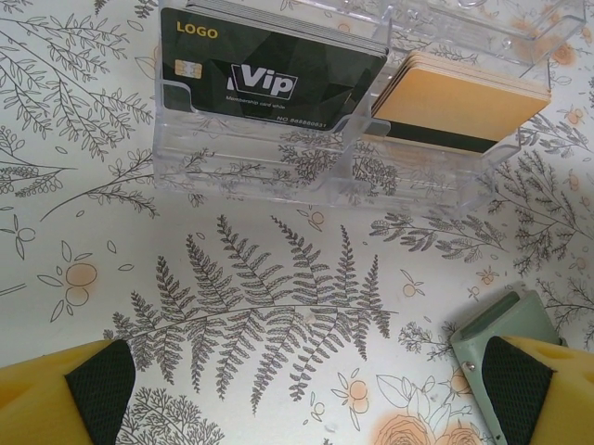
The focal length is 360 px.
What depth does the camera see the box near (279, 139) at?
Answer: about 21.6 centimetres
What depth does the camera see pixel (253, 317) at?
Answer: about 19.1 centimetres
What depth does the camera see pixel (379, 232) at?
Answer: about 22.6 centimetres
What depth does the camera see pixel (480, 165) at?
Answer: about 26.6 centimetres
What depth does the camera see pixel (148, 393) at?
Answer: about 16.8 centimetres
What depth does the camera see pixel (475, 263) at?
Answer: about 24.5 centimetres
